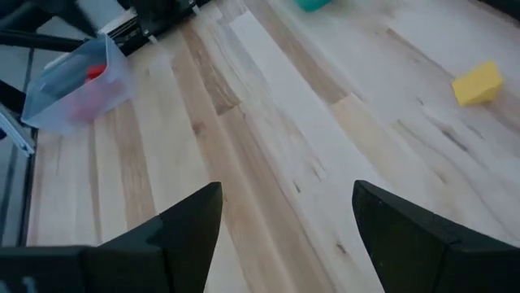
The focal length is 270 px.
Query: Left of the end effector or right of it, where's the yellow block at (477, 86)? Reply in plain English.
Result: With the gripper as reference, the yellow block at (477, 86) sits to the right.
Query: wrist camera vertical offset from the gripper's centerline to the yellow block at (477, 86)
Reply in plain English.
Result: Relative to where the jaws point in the wrist view, the yellow block at (477, 86) is 2.1 centimetres up.
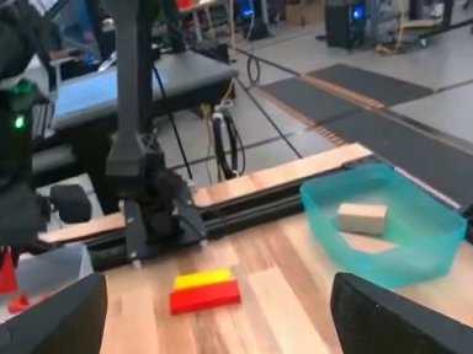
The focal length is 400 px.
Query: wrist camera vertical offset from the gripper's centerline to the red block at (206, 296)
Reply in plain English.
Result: Relative to where the jaws point in the wrist view, the red block at (206, 296) is 21.0 centimetres down.
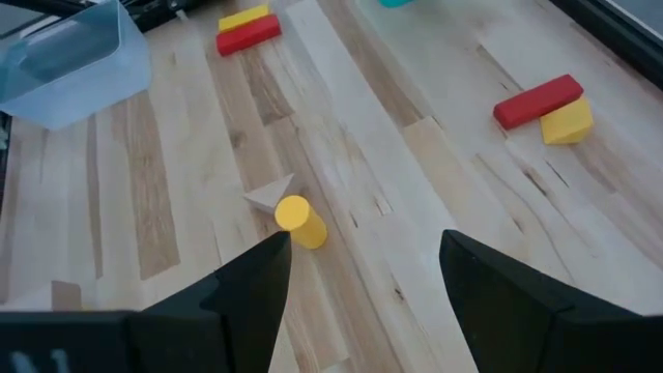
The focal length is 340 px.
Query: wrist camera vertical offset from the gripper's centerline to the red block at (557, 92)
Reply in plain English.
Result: Relative to where the jaws point in the wrist view, the red block at (557, 92) is 2.9 centimetres up.
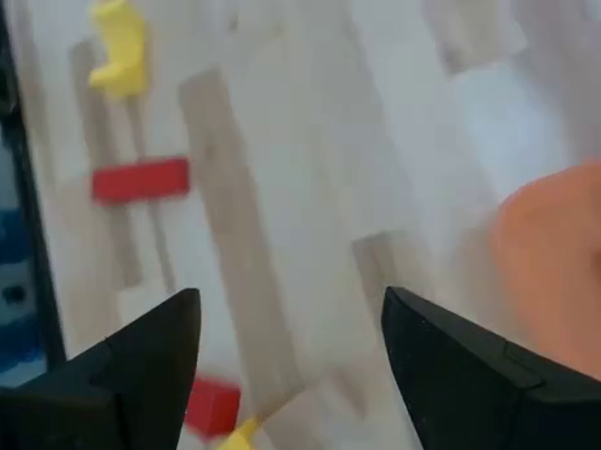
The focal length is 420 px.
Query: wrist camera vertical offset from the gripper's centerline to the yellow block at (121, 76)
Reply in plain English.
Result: Relative to where the jaws point in the wrist view, the yellow block at (121, 76) is 5.6 centimetres up.
